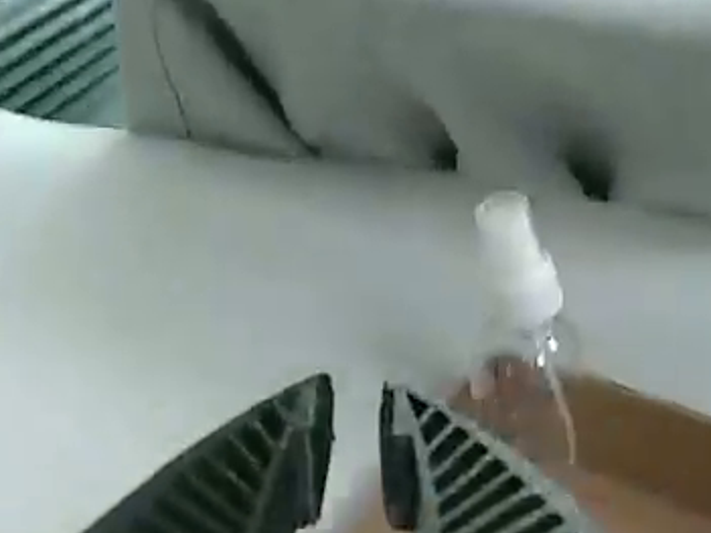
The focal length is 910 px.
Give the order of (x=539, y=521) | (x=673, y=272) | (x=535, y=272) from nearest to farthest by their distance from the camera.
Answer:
(x=539, y=521) < (x=535, y=272) < (x=673, y=272)

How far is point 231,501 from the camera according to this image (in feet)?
0.348

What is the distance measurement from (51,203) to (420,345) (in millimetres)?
249

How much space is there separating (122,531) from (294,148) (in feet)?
1.543

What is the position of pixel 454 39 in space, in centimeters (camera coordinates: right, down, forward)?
(4.9, -11.1, 44.6)

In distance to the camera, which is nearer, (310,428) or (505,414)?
(310,428)

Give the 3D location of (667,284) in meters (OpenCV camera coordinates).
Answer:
(0.155, 0.009, 0.447)

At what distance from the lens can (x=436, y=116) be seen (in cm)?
49.8

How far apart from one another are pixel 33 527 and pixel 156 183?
0.237m

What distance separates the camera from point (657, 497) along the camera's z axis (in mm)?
356

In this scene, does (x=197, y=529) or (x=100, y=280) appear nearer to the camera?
(x=197, y=529)

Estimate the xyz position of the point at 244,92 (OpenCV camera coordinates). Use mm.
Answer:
(-65, -102, 539)

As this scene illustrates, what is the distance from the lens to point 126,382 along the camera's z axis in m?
0.433

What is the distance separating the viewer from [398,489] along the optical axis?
0.123 m

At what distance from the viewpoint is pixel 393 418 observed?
5.03 inches

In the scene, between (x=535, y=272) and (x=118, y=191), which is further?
(x=118, y=191)

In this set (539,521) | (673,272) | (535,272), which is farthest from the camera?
(673,272)

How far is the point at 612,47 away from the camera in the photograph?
0.413 m

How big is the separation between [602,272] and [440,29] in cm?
14.7

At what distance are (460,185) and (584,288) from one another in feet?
0.358

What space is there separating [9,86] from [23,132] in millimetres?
319

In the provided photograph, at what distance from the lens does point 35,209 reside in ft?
1.787

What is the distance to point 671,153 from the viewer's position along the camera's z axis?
1.457ft
